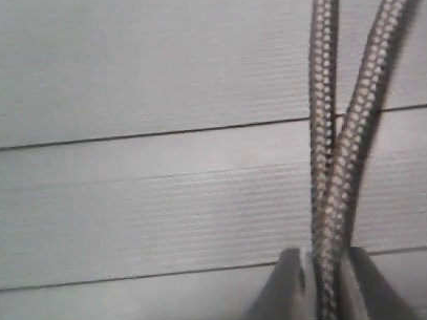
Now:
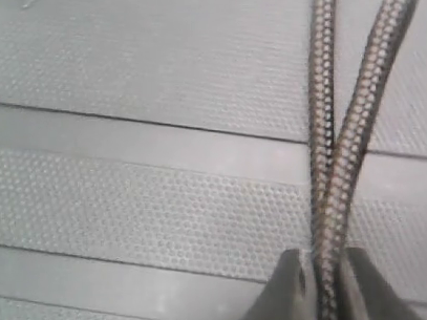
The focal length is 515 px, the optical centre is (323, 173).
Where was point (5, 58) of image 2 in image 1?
out of view
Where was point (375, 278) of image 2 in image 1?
on the gripper
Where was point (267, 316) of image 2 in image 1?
on the gripper
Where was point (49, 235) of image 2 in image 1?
out of view
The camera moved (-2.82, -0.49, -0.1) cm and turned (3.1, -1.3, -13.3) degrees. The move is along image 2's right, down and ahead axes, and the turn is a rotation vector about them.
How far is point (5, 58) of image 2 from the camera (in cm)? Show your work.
Same point in image 1: out of view, so can't triangulate
Estimated depth ≈ 15.0 cm
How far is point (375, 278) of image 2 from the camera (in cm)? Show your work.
Same point in image 1: it moves with the camera, so can't triangulate
Estimated depth ≈ 9.9 cm
